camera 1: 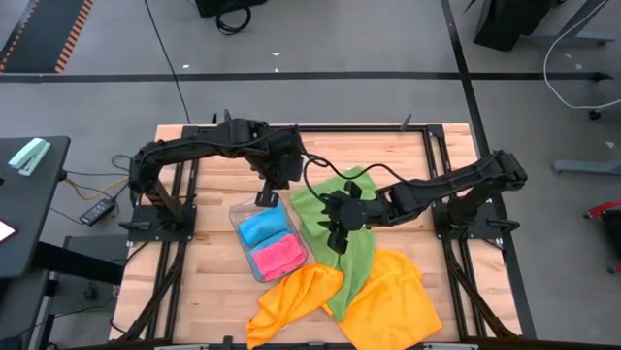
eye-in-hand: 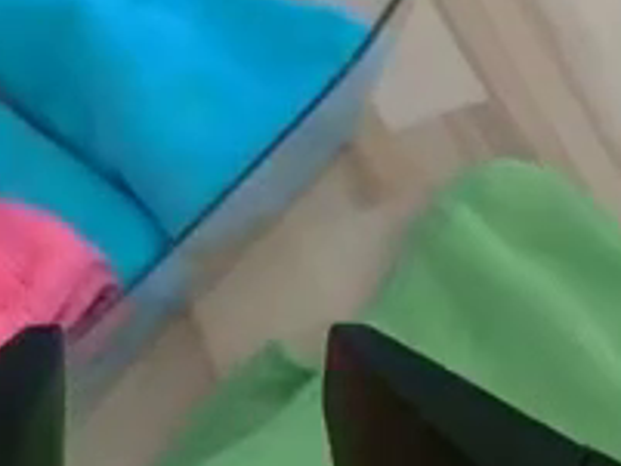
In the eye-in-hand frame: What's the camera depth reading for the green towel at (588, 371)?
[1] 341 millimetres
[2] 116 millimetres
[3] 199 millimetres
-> 1
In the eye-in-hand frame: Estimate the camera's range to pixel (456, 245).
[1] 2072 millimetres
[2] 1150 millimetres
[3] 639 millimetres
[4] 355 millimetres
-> 4
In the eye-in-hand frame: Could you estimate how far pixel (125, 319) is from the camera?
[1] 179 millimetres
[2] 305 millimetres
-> 2
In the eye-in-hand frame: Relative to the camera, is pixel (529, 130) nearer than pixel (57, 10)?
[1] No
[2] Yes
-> 1
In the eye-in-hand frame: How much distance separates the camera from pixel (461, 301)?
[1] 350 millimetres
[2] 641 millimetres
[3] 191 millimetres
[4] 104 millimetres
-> 1
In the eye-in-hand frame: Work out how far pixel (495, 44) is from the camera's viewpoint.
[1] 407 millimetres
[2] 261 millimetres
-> 1
